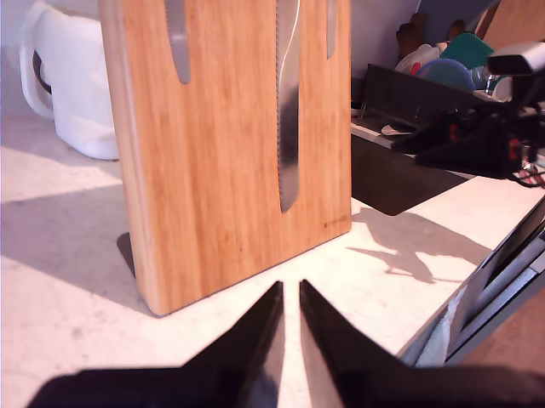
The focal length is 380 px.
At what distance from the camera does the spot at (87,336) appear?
27.0 cm.
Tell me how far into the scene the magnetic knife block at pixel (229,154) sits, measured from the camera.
32.8 cm.
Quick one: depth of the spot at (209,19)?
29.3 cm.
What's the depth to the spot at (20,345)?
25.3 cm.
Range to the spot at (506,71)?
41.0 cm.
